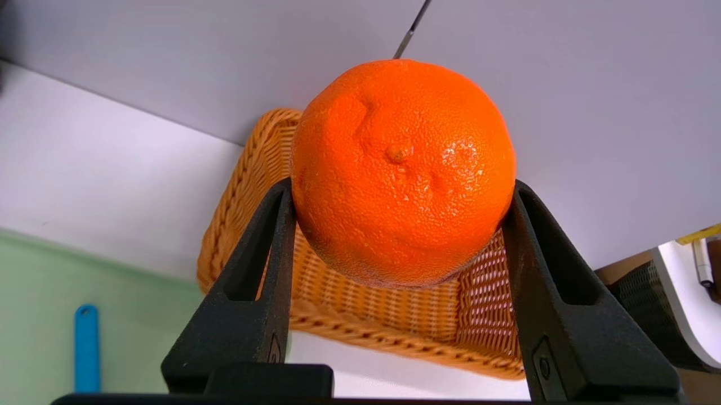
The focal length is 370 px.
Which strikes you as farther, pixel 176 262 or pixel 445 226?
pixel 176 262

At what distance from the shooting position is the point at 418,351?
0.278 m

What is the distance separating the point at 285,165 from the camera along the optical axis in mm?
370

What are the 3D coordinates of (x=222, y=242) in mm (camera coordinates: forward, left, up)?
(264, 102, -27)

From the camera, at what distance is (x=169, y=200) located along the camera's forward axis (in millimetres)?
353

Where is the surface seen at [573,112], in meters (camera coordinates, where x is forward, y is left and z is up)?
(0.314, -0.182, 0.081)

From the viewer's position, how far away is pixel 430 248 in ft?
0.319

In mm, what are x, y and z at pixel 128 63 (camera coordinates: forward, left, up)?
(340, 221, 134)

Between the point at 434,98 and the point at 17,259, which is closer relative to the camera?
the point at 434,98

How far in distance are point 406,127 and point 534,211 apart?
0.152 feet

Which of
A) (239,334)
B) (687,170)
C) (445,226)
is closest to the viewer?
(239,334)

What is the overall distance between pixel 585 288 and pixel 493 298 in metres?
0.311

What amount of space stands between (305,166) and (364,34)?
0.711 feet

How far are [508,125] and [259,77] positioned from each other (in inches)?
9.18

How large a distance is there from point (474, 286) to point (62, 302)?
1.232ft

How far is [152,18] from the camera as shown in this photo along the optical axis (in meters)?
0.297

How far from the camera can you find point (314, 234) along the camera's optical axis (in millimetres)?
108

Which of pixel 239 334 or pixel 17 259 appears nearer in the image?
pixel 239 334

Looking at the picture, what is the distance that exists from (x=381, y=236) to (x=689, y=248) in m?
0.807

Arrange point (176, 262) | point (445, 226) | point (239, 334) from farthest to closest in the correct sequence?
point (176, 262), point (445, 226), point (239, 334)

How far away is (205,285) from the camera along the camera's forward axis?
24.8 centimetres

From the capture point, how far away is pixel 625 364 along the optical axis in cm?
6.7

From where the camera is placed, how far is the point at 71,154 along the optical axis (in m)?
0.341
